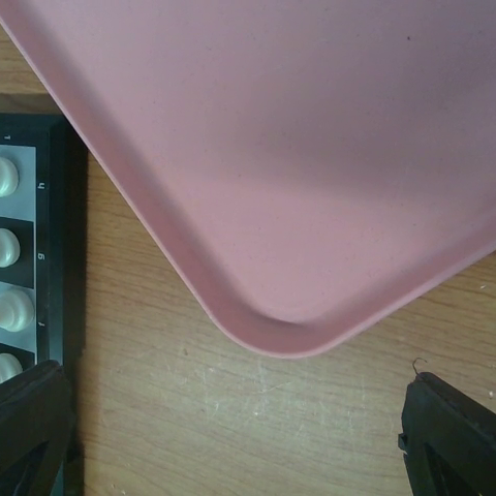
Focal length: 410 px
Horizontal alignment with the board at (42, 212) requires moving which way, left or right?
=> Left, as far as I can tell.
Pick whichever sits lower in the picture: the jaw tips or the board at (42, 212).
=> The jaw tips are lower in the picture.
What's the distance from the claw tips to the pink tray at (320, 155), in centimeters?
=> Distance is 9.0 centimeters.
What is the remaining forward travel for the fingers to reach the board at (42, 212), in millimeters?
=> 94 millimeters.
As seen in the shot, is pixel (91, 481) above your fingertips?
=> No.
